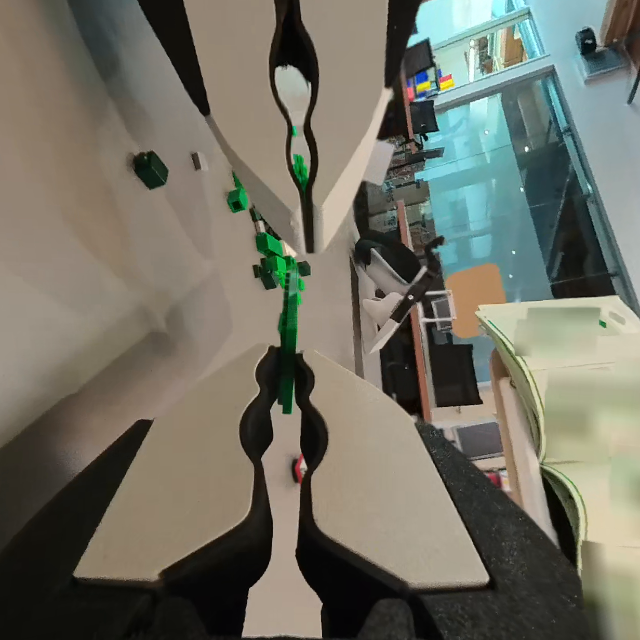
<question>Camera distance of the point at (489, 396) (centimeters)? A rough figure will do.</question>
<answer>392 cm</answer>
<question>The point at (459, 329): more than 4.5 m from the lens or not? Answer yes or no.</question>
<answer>no</answer>
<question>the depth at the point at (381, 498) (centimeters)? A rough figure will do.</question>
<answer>7 cm</answer>
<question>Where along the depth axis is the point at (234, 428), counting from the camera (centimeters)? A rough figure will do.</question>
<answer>9 cm</answer>
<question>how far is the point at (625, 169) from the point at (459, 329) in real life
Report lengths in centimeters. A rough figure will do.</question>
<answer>370 cm</answer>
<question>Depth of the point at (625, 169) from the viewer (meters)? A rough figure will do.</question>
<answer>4.54 m</answer>
